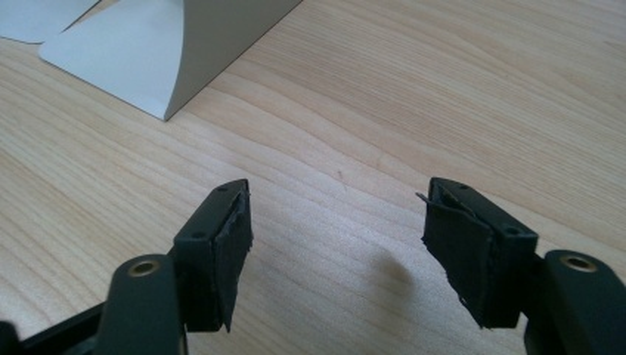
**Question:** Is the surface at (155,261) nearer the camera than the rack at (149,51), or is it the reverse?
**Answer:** surface at (155,261)

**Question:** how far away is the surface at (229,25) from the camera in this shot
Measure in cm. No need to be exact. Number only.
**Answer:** 15

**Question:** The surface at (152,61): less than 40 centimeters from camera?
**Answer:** Yes

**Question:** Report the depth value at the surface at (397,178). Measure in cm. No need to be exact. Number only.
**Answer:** 14

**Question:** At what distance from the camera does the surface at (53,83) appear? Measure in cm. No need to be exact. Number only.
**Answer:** 15

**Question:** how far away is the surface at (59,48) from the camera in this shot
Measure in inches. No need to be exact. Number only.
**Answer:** 6

